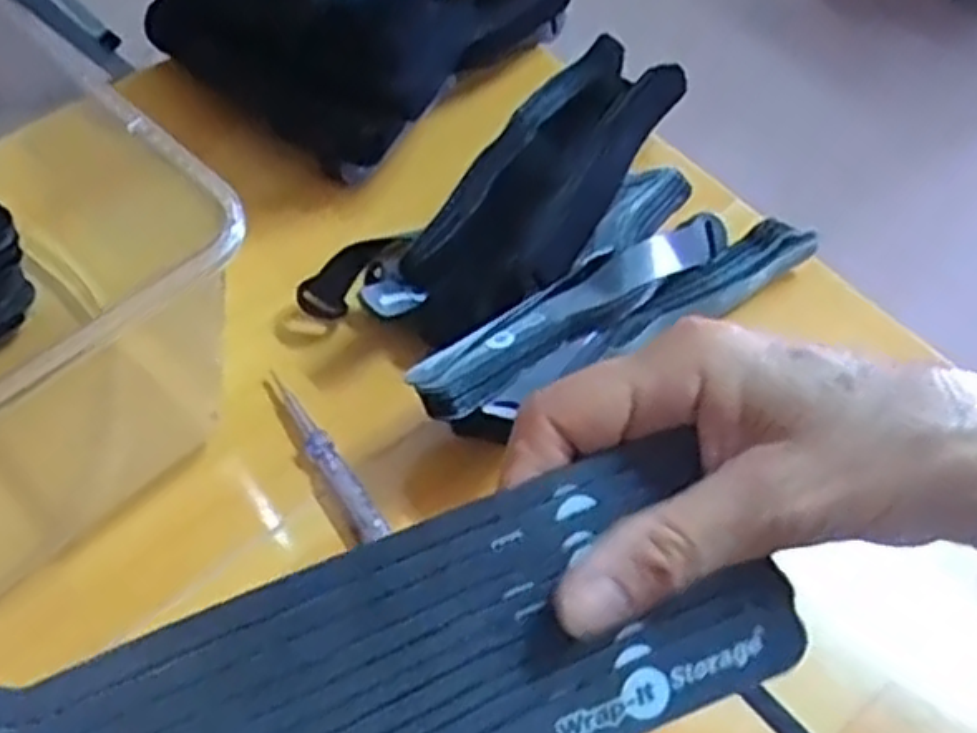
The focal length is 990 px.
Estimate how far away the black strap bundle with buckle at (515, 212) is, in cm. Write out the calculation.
Edge pixels: (384, 318), (682, 72)
Actual size ≈ 19.9 cm
Size in pixels = √((682 - 384)² + (318 - 72)²) = 386 px
Distance from the camera = focal length · actual size / size in pixels = 990 · 19.9 / 386 = 51.0 cm
